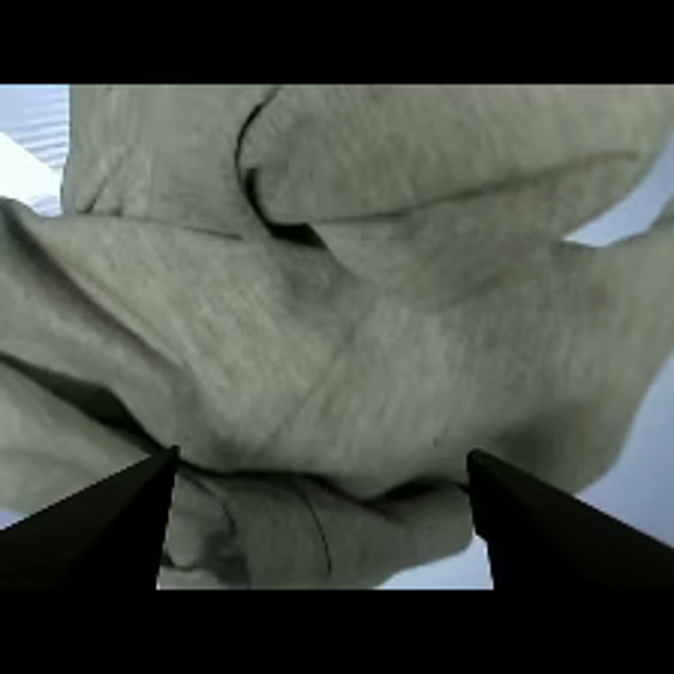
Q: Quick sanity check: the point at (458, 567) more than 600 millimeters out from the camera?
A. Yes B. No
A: B
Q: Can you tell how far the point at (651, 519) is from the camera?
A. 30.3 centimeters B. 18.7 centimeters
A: A
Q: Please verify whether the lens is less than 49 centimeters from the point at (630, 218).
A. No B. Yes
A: B
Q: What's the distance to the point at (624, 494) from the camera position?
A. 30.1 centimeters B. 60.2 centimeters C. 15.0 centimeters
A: A
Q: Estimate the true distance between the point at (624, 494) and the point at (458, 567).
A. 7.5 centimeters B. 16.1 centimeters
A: A
